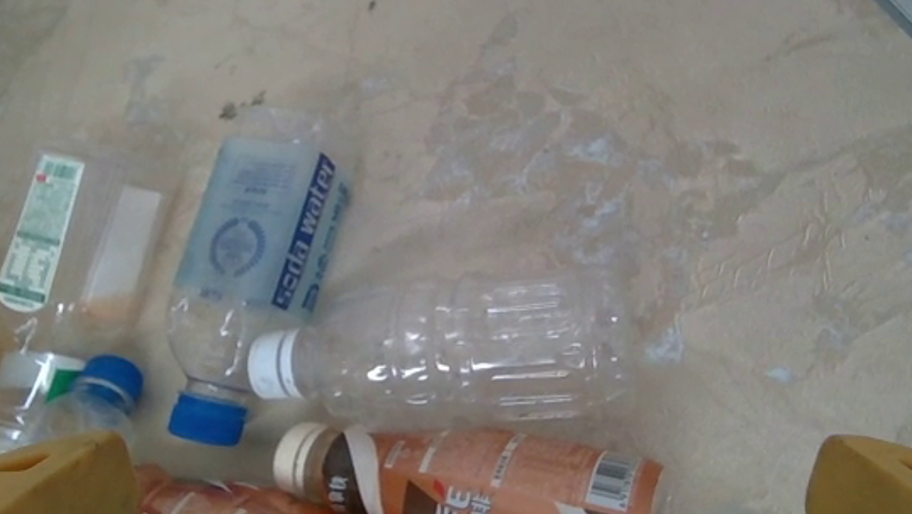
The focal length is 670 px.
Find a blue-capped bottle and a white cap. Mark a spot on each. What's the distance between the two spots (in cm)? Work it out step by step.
Blue-capped bottle: pixel (263, 233), depth ≈ 30.3 cm
White cap: pixel (272, 380), depth ≈ 28.8 cm
Gap across the image ≈ 6.4 cm
Depth gap = 30.3 - 28.8 = 1.5 cm
Distance = √(gap across the image² + depth gap²) = √(6.4² + 1.5²) = 6.6 cm
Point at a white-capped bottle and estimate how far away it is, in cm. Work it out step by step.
Location: (472, 348)
Edges: (434, 281), (445, 425)
Size in the image = √((445 - 434)² + (425 - 281)²) = 144 px
True size ≈ 5.7 cm
Distance = focal length × true size / size in the image = 670 × 5.7 / 144 = 26.5 cm
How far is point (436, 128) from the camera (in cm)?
36.3
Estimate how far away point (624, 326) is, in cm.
24.5
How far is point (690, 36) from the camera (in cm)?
34.1
